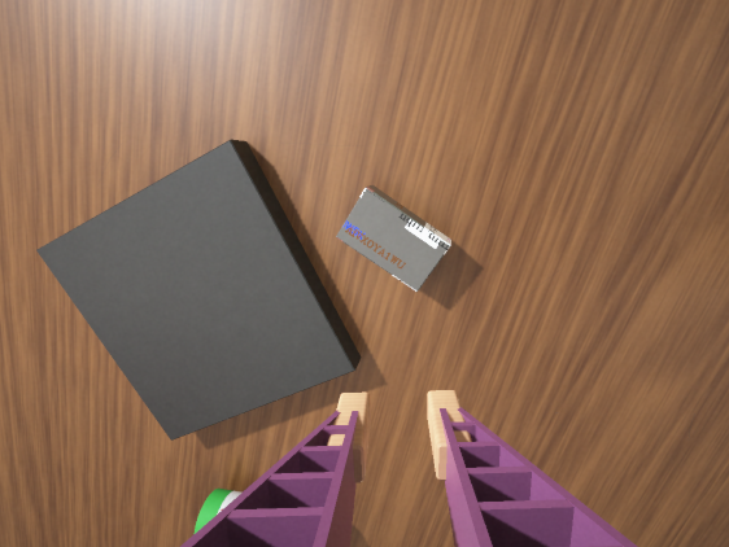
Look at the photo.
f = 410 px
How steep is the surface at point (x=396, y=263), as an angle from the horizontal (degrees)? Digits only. 0
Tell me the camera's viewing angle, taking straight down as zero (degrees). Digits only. 18
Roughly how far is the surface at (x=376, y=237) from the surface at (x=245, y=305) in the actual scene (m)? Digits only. 0.11
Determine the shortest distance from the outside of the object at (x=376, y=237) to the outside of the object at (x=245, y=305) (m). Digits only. 0.03
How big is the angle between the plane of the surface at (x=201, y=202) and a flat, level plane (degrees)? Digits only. 0
